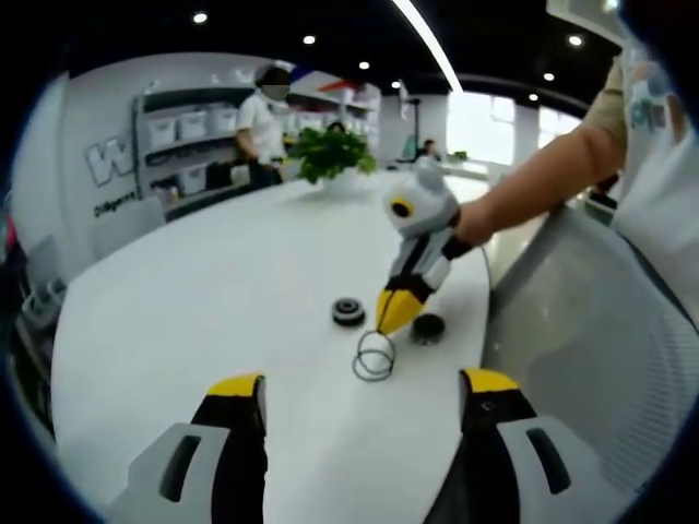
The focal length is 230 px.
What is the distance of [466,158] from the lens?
141.46 inches

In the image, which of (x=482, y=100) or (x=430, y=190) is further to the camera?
(x=482, y=100)

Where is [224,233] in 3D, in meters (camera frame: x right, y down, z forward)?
(-0.404, -0.109, 0.623)

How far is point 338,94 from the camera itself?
2.790 m

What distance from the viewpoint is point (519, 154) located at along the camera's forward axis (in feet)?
11.633

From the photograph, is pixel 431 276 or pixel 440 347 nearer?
pixel 431 276

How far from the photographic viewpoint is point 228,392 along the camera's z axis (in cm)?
8.1

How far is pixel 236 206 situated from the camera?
0.905 metres

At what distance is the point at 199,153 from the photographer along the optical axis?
1912 millimetres

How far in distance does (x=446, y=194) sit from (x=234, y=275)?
1.276 ft

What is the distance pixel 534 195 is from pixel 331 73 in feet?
13.983

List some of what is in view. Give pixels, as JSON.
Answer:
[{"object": "rings", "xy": [374, 356]}]

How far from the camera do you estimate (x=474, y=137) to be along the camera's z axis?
3.854m

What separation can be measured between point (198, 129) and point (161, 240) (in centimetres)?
158.5

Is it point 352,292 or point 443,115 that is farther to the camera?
point 443,115

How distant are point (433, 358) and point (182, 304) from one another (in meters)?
0.404

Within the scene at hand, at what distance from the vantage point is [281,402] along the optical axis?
19.6cm

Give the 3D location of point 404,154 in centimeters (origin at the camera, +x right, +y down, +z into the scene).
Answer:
(43.8, -104.8, 192.3)
